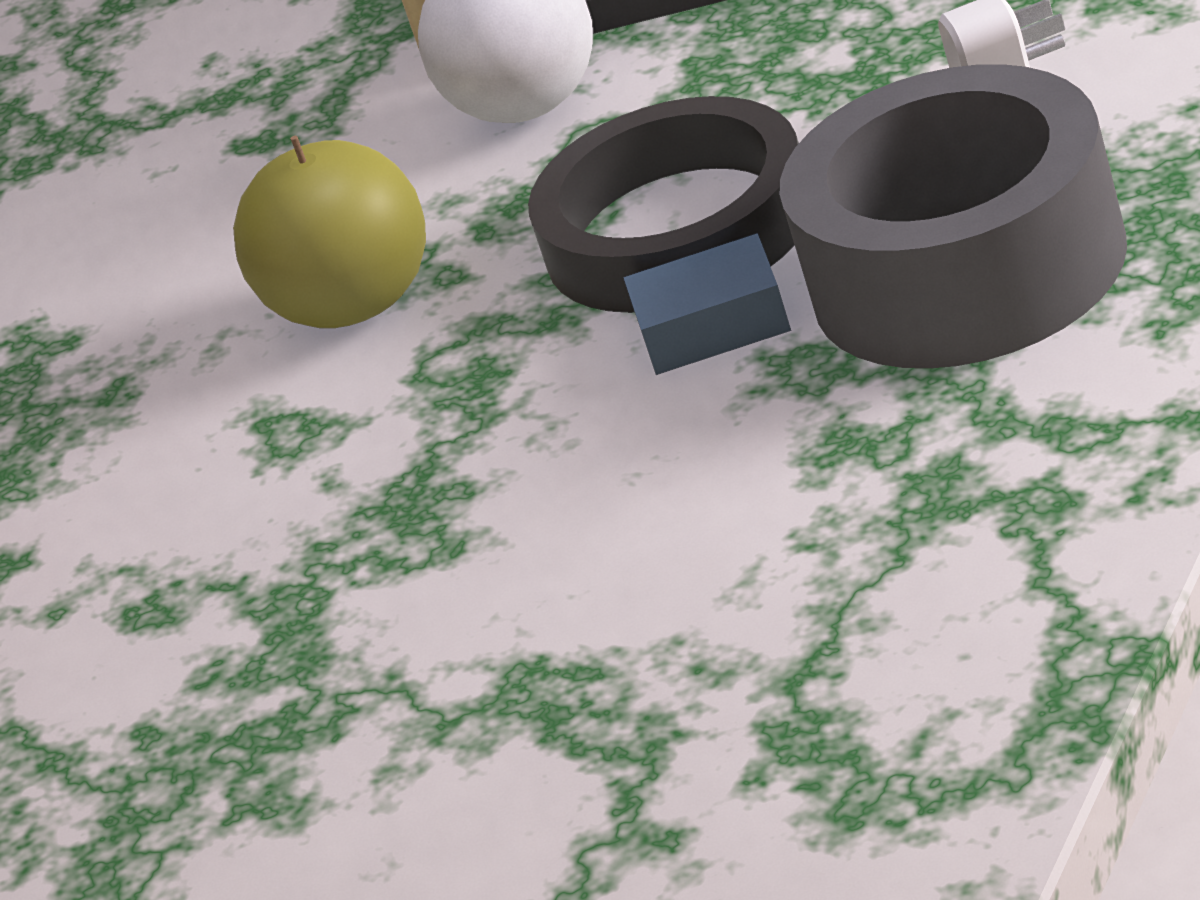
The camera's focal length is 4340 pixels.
the block at <707, 304> ↔ the spot at <27, 577> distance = 0.25 m.
the plug at <999, 33> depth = 1.53 m.
lens-to-block at <707, 304> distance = 1.46 m.
distance from camera to the spot at <871, 295> = 1.42 m.
measured depth of the spot at <278, 611> = 1.42 m.
true distance the plug at <999, 33> to the spot at <871, 295> = 0.15 m.
the spot at <54, 77> vs the spot at <27, 577> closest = The spot at <27, 577>.
